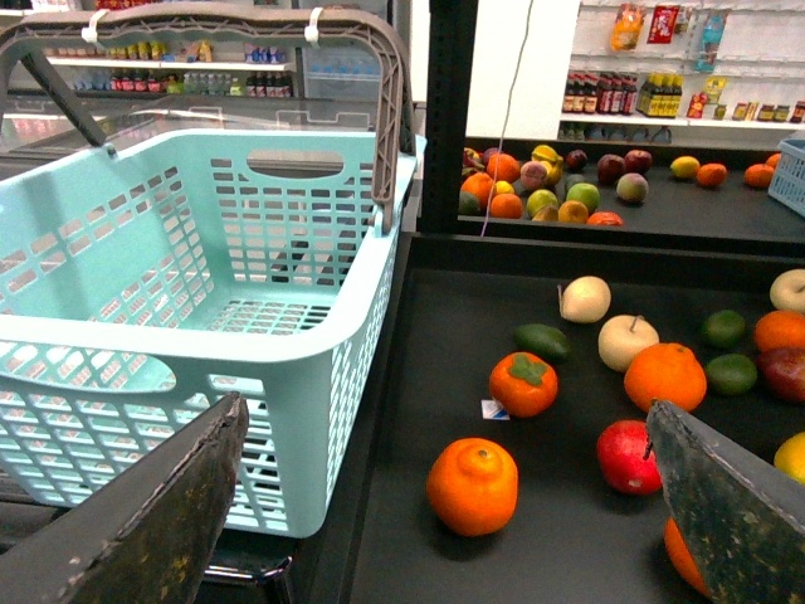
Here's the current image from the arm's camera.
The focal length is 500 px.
- how far do I still have to push forward to be even with the orange at (474, 485)
Measure in cm. No need to be exact.
- Roughly 25 centimeters
- How much should the hand move in the plane at right angles to the fingers to point right at the orange at (474, 485) in cm? No need to be exact.
- 6 centimeters right / 32 centimeters down
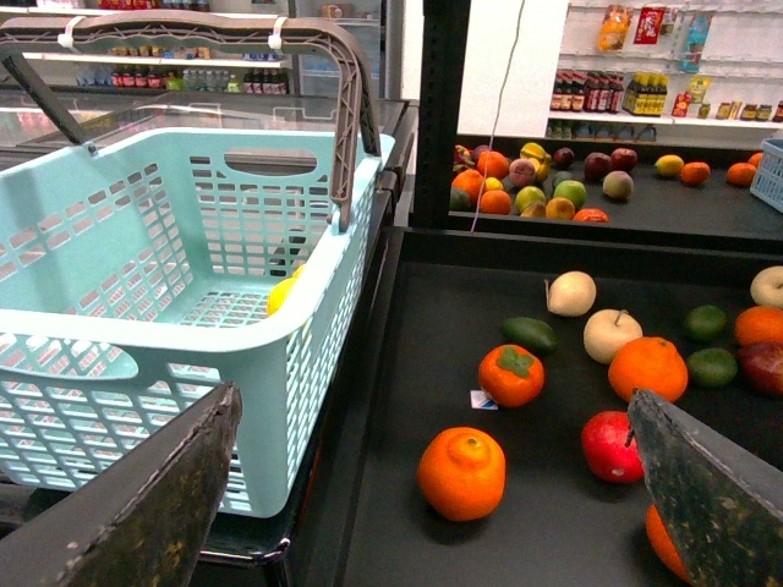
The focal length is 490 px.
- how far do I still have to push forward to be even with the stemmed orange at (461, 472)
Measure in cm. No need to be exact.
- Roughly 25 centimeters
- How much should the hand move in the plane at right angles to the fingers to point right at the stemmed orange at (461, 472) in cm? No need to be exact.
- 6 centimeters right / 32 centimeters down
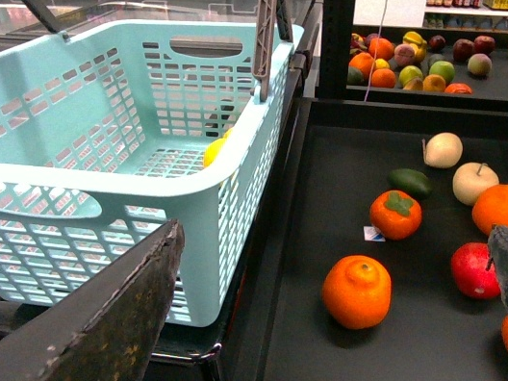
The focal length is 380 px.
- how far do I still have to push forward to be even with the mandarin at (357, 291)
Measure in cm. No need to be exact.
- Roughly 25 centimeters
- How much should the hand move in the plane at right angles to the fingers to point right at the mandarin at (357, 291) in cm? No need to be exact.
- 6 centimeters right / 32 centimeters down
